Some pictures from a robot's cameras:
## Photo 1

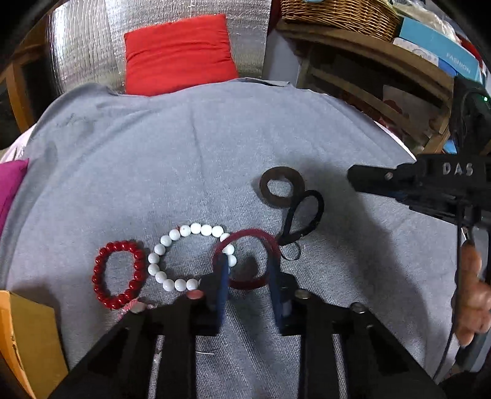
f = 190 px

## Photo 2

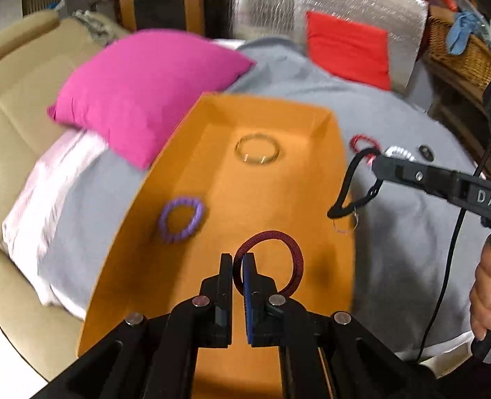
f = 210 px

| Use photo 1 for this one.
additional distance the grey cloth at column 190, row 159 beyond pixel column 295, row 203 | 47 millimetres |
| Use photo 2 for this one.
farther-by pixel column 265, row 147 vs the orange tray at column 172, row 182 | 50 millimetres |
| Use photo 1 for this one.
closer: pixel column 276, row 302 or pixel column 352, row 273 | pixel column 276, row 302 |
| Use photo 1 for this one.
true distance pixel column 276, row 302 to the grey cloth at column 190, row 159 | 193 millimetres |
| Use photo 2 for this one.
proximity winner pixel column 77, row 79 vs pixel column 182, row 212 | pixel column 182, row 212 |
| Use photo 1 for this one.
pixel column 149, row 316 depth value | 66 millimetres |
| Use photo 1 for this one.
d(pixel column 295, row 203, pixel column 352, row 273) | 86 millimetres |
